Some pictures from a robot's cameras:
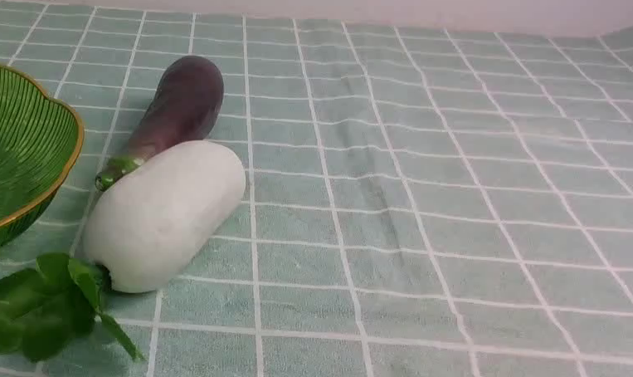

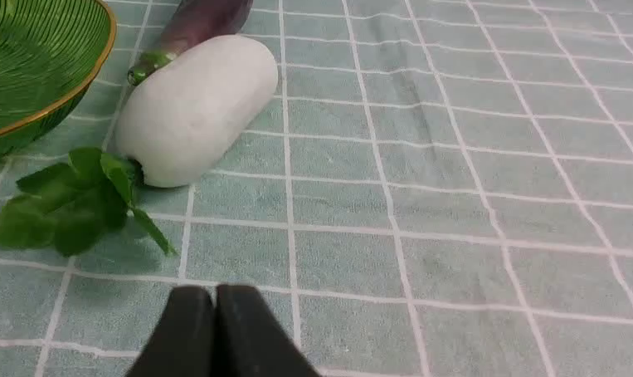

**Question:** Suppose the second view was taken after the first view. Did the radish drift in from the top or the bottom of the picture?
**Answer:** the bottom

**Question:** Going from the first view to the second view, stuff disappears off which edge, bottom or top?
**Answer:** top

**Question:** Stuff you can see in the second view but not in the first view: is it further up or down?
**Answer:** down

